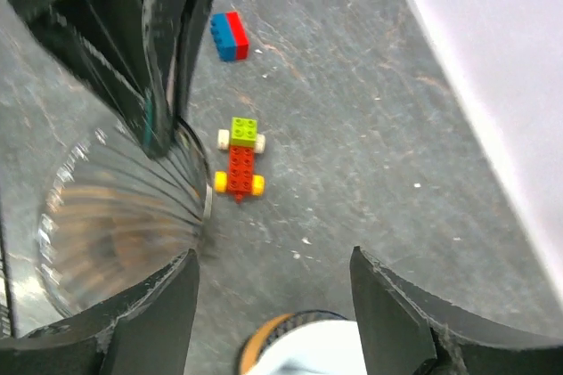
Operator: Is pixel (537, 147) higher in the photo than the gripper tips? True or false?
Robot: True.
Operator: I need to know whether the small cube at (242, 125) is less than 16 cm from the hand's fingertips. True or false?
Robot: False.
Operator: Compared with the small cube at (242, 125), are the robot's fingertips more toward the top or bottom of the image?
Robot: Bottom.
